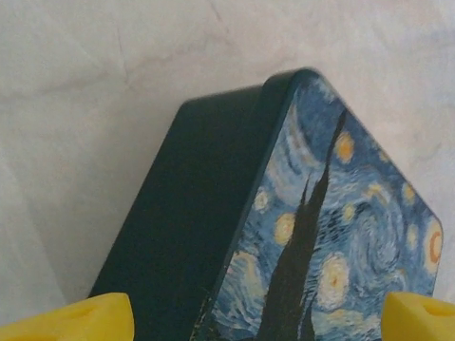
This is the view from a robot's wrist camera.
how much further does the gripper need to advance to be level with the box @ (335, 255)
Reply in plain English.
Approx. 0.056 metres.
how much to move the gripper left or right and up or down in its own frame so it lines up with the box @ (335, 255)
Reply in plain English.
It's 0.033 metres right and 0.028 metres down.
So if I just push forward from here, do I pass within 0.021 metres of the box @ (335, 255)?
Nope.
